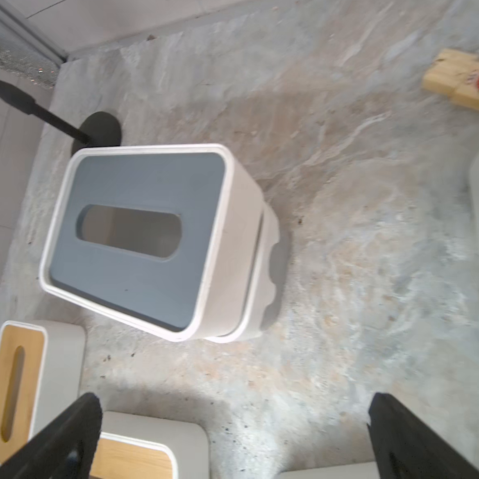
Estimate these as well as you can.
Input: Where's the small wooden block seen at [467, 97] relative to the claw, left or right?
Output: right
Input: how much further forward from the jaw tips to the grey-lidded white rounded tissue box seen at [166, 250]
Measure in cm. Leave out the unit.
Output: 11.3
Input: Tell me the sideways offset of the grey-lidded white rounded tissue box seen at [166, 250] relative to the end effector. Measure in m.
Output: left: 0.050
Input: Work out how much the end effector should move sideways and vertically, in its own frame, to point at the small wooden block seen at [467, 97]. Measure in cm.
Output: right: 20.9 / up: 9.1
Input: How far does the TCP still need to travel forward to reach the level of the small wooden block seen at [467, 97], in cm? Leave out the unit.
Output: 22.1
